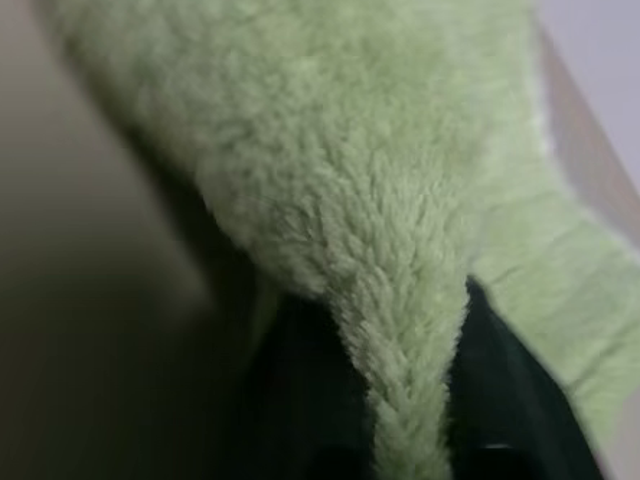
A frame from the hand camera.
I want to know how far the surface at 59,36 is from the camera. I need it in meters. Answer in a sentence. Along the camera's viewing axis, the surface at 59,36 is 0.079 m out.
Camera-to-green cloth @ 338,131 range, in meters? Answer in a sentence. Along the camera's viewing axis, the green cloth @ 338,131 is 0.066 m out.
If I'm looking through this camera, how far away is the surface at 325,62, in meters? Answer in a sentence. In camera coordinates, the surface at 325,62 has a depth of 0.069 m.
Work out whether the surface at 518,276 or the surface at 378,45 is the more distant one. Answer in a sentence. Seen from the camera, of the surface at 518,276 and the surface at 378,45 the further one is the surface at 518,276.
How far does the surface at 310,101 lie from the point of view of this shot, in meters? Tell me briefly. The surface at 310,101 is at a depth of 0.067 m.
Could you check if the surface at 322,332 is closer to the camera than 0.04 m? nope
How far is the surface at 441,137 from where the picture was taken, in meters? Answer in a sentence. From the viewpoint of this photo, the surface at 441,137 is 0.073 m away.
